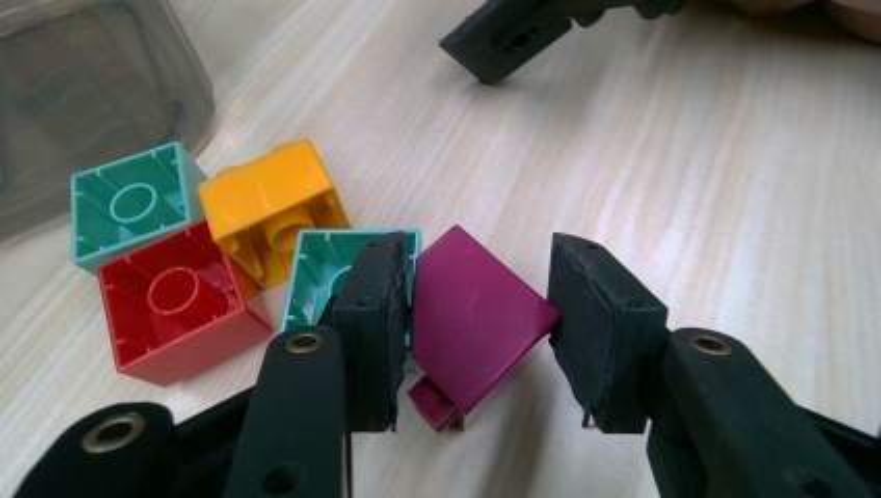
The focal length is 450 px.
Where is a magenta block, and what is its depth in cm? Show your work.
Location: (472, 316)
Opposite edges: (413, 296), (503, 376)
Size in the image = √((503 - 413)² + (376 - 296)²) = 120 px
Physical size ≈ 2.4 cm
Distance from the camera = focal length · physical size / size in the image = 450 · 2.4 / 120 = 9.0 cm
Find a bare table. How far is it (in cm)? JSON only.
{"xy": [728, 187], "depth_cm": 14.5}
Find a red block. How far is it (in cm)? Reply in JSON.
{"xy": [177, 306], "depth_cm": 11.9}
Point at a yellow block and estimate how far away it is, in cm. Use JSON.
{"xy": [273, 208], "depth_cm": 11.2}
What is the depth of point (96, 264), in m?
0.120
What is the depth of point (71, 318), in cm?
13.5
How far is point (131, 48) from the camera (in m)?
0.121
